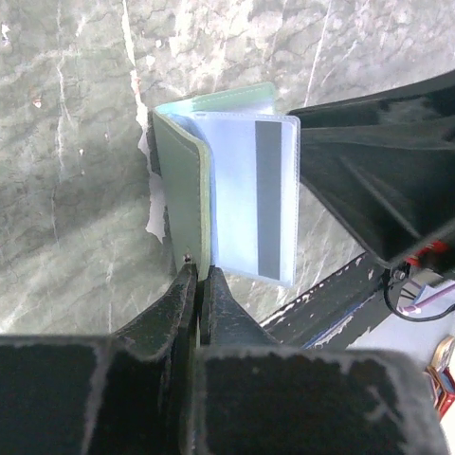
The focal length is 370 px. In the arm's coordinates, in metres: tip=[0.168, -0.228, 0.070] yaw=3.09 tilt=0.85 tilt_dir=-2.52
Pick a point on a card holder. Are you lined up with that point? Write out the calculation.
Card holder: pixel (227, 152)
Spot straight below the gripper: (141, 231)
Offset right in the image ≈ 0.016 m
Offset up in the image ≈ 0.046 m
Image right, in the arm's axes = (cos(yaw), sin(yaw)) = (cos(3.09), sin(3.09)) = (-0.999, 0.052)
Image up, in the arm's axes = (-sin(yaw), cos(yaw)) = (-0.052, -0.999)
Move = offset right × image right + offset up × image up = 0.016 × (-0.999, 0.052) + 0.046 × (-0.052, -0.999) = (-0.018, -0.045) m
Goal = tip + move = (0.168, -0.228) + (-0.018, -0.045) = (0.150, -0.273) m
Distance to move = √((-0.018)² + (-0.045)²) = 0.048 m
Lined up (within 0.02 m)? 0.048 ≥ 0.02, so no
